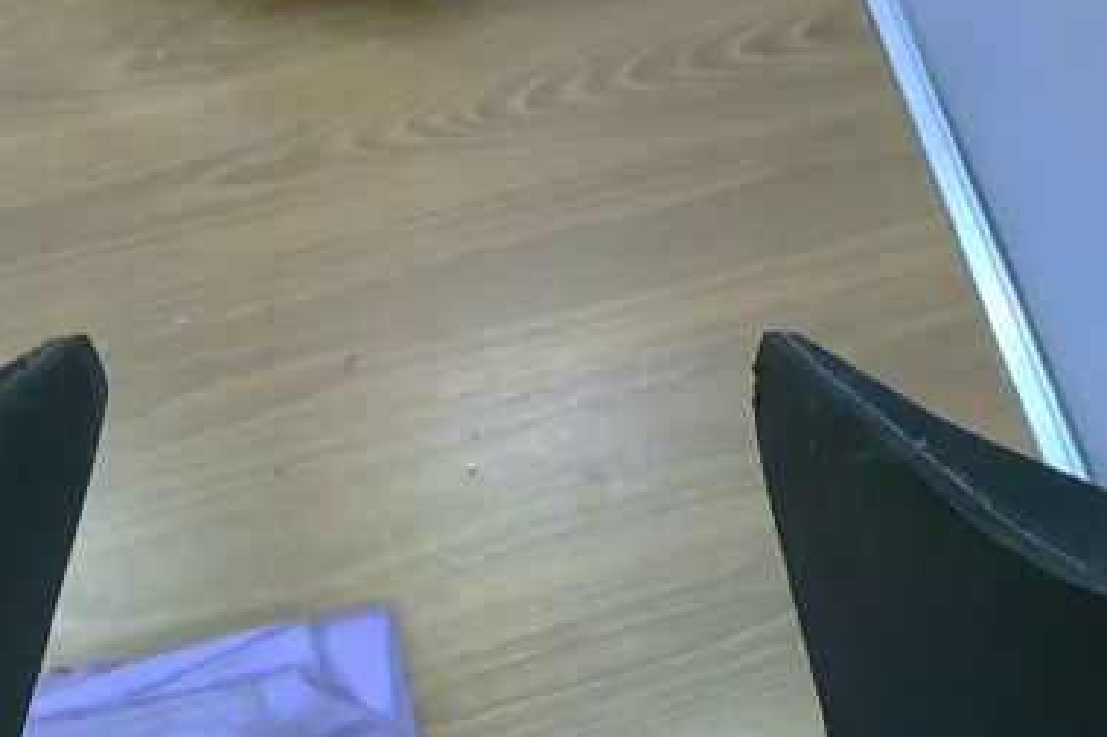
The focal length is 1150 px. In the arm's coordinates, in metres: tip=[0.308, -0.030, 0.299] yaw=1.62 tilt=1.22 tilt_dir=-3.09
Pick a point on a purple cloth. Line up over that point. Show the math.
Purple cloth: at (281, 723)
Going straight down, the gripper lands at: (444, 537)
Offset right in the image ≈ -0.053 m
Offset up in the image ≈ -0.061 m
Image right, in the arm's axes = (cos(yaw), sin(yaw)) = (cos(1.62), sin(1.62)) = (-0.049, 0.999)
Image up, in the arm's axes = (-sin(yaw), cos(yaw)) = (-0.999, -0.049)
Move = offset right * image right + offset up * image up = -0.053 * (-0.049, 0.999) + (-0.061) * (-0.999, -0.049) = (0.064, -0.050) m
New position = tip + move = (0.308, -0.030) + (0.064, -0.050) = (0.372, -0.080) m
Distance to move = sqrt(0.064^2 + (-0.050)^2) = 0.081 m
Lined up before moving (within 0.02 m)? 0.081 >= 0.02, so no
